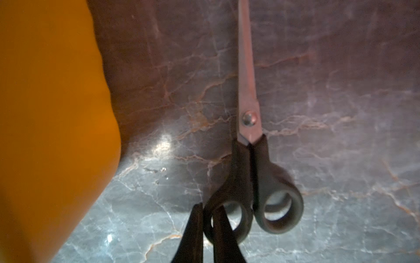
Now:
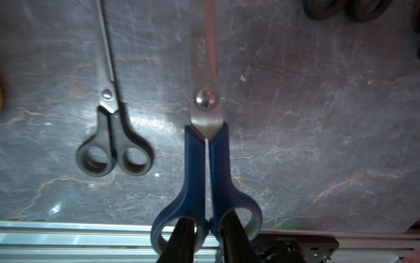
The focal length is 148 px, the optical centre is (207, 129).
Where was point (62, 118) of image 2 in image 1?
[179, 159]
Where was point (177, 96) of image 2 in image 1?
[336, 102]
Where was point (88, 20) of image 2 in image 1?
[226, 20]
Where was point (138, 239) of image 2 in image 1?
out of view
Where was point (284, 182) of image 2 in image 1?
out of view
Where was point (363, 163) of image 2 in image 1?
out of view
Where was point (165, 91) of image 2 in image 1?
[319, 98]
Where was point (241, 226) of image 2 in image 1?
on the gripper
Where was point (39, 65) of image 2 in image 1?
[161, 95]
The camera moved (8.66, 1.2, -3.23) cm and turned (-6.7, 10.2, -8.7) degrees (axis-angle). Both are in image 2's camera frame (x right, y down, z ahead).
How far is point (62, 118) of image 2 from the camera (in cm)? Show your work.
Same point in image 1: (179, 159)
Lens distortion: small
Without the rotation = (179, 159) rotated by (6.7, -10.2, 8.7) degrees = (148, 136)
Shift in x = 148 - 62 = 86 px
Pixels from centre = 148 - 207 = -59 px
Depth = (focal length * move right - pixels from centre * move ahead) / shift = (148 * 8.66 - (-59) * (-3.23)) / 86 = (1281.68 - 190.57) / 86 = 1091.11 / 86 = 12.7 cm
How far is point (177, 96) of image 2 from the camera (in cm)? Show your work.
Same point in image 1: (336, 102)
Lens distortion: small
Without the rotation = (336, 102) rotated by (6.7, -10.2, 8.7) degrees = (301, 104)
Shift in x = 301 - 177 = 124 px
Pixels from centre = 301 - 207 = 94 px
Depth = (focal length * move right - pixels from centre * move ahead) / shift = (148 * 8.66 - 94 * (-3.23)) / 124 = (1281.68 - (-303.62)) / 124 = 1585.3 / 124 = 12.8 cm
